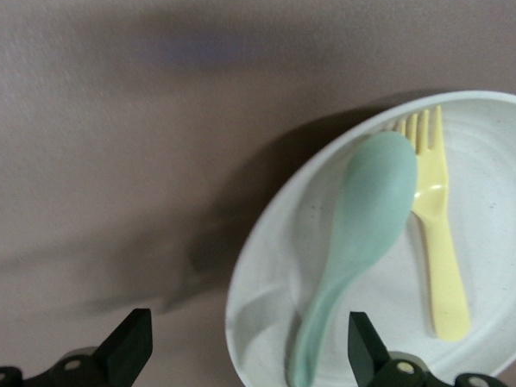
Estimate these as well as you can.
Input: Gripper needs to go left or right to reach the spoon?
Output: right
Input: Measured only along the gripper's pointing direction, how far away from the fingertips is the fork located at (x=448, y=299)? Write numbers in words.
Output: four centimetres
Input: Does the fork lie left or right of the jaws?
Output: right
Input: In 3D, how far are the fingertips from the plate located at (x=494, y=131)? Write numbers in words.
Output: fifteen centimetres
